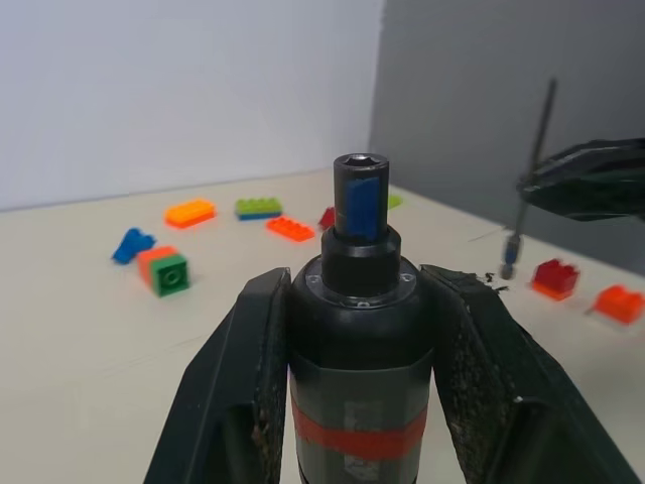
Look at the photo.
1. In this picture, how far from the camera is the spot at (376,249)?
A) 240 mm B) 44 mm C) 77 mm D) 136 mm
C
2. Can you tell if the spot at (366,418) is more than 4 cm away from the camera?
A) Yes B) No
A
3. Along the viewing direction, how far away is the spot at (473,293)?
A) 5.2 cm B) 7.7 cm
B
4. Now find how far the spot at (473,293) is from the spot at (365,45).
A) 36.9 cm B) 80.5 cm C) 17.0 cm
B
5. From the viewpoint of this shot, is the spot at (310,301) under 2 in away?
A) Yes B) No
B
